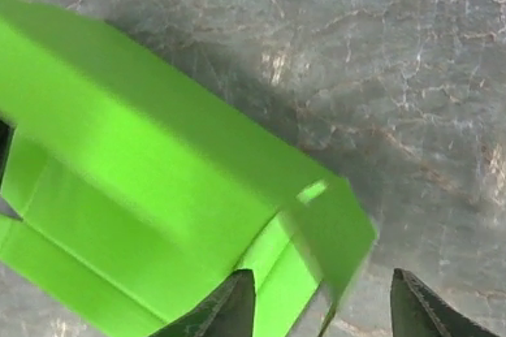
> gripper to the green cardboard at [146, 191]: go left or go right?
Left
> The green cardboard — how far ahead of the fingertips along the approach axis (millimeters)?
Approximately 15mm
